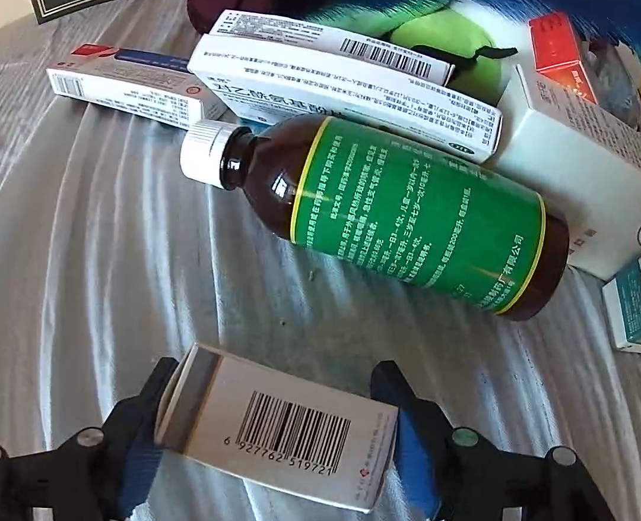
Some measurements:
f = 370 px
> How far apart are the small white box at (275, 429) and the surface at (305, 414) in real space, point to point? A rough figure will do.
1 centimetre or so.
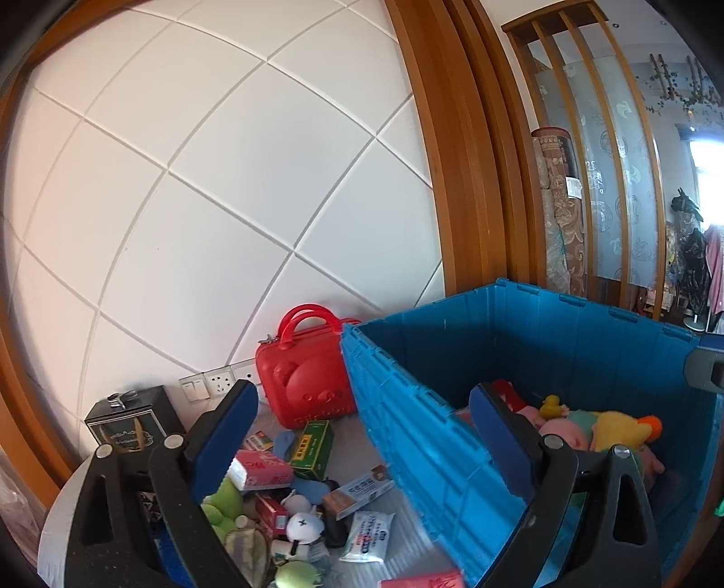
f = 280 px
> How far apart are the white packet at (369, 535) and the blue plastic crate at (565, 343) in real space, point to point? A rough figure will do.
49 centimetres or so.
